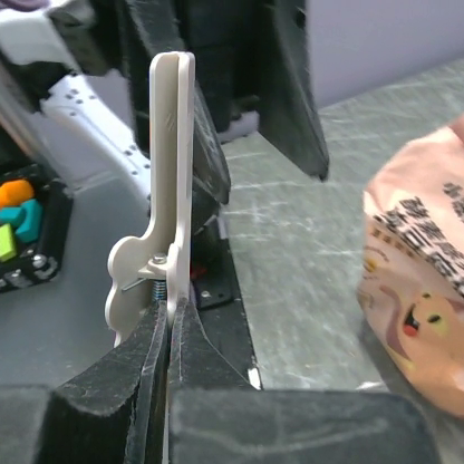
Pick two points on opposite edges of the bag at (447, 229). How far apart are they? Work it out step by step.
Actual span ≈ 26.3 cm
Edges: (447, 126), (447, 411)
Span in the image = 411 - 126 = 285 px
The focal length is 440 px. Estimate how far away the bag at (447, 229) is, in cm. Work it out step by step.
Distance = focal length × actual span / span in the image = 440 × 26.3 / 285 = 40.6 cm
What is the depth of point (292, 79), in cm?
21.5
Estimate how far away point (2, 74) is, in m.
0.531
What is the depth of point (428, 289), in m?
0.407
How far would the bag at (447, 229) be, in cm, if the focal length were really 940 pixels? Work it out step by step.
Distance = focal length × actual span / span in the image = 940 × 26.3 / 285 = 86.7 cm
